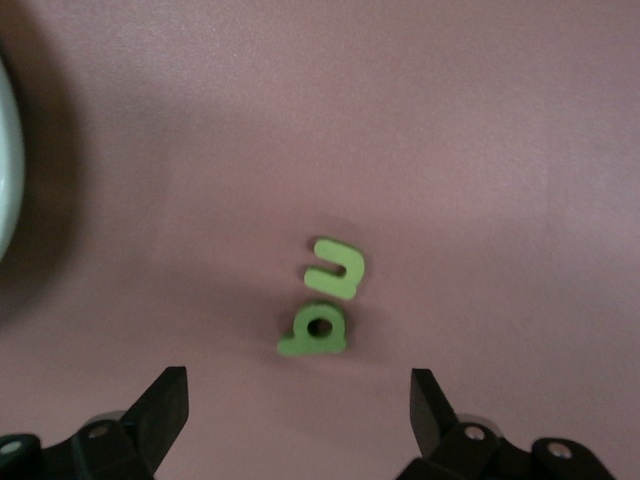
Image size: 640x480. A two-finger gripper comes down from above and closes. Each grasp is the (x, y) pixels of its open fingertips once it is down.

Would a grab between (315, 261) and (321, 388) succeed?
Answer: No

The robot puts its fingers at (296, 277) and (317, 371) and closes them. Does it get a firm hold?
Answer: No

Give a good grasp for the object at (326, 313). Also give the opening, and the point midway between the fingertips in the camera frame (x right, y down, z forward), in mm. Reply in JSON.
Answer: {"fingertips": [[261, 333], [361, 322]], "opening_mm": 48, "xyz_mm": [-6, 40, 183]}

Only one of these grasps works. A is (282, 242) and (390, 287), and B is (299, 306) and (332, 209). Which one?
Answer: A

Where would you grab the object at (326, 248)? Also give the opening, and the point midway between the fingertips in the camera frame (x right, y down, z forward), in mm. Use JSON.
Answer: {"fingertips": [[288, 251], [385, 280]], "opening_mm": 46, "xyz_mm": [6, 10, 175]}

